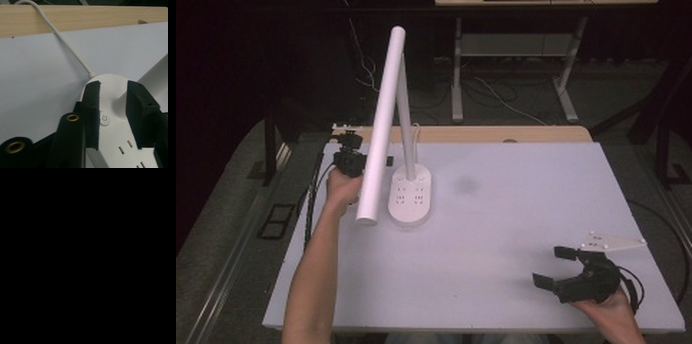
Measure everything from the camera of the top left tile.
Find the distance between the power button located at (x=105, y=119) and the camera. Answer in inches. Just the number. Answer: 6.3
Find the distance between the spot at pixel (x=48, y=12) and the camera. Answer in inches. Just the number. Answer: 12.0
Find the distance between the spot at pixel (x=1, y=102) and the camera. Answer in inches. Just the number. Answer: 6.8
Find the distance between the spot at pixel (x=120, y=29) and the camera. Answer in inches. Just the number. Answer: 12.5
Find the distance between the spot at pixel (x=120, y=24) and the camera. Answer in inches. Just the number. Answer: 14.2
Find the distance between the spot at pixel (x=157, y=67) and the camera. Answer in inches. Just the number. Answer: 4.5
